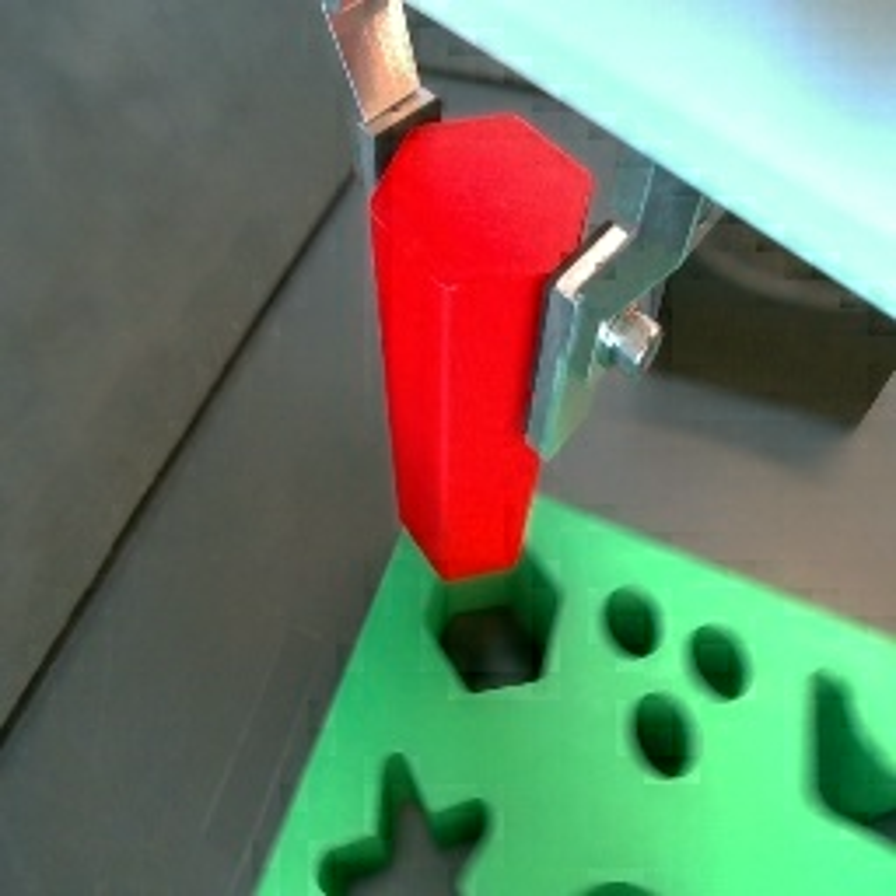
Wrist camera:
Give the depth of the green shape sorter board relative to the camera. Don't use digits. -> One hundred eighty-six millimetres.
